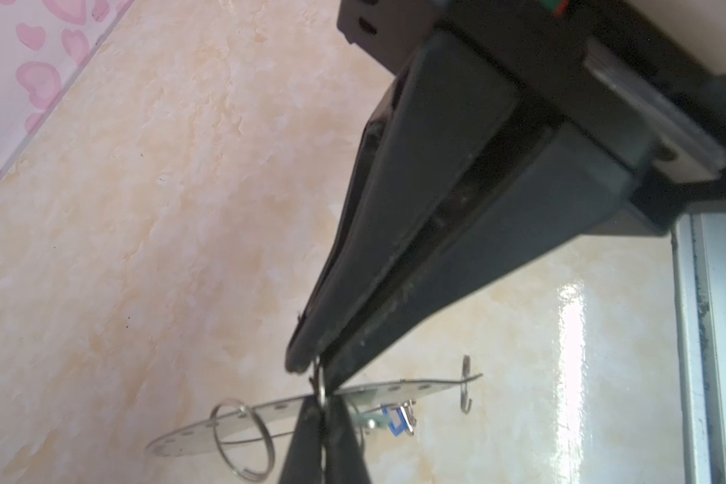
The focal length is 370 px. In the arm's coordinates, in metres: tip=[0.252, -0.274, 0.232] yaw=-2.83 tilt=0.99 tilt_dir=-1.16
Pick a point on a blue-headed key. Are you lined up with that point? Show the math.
Blue-headed key: at (398, 419)
Spot straight below the gripper: (368, 421)
Error right in the image ≈ 0.024 m
Error up in the image ≈ 0.002 m
Image right, in the arm's axes = (cos(yaw), sin(yaw)) = (cos(-2.83), sin(-2.83)) = (-0.952, -0.307)
Image up, in the arm's axes = (-sin(yaw), cos(yaw)) = (0.307, -0.952)
Move = error right × image right + error up × image up = 0.024 × (-0.952, -0.307) + 0.002 × (0.307, -0.952) = (-0.022, -0.009) m
New position = tip + move = (0.252, -0.274) + (-0.022, -0.009) = (0.230, -0.283) m
Distance to move = √((-0.022)² + (-0.009)²) = 0.024 m
Lined up (within 0.02 m)? 0.024 ≥ 0.02, so no
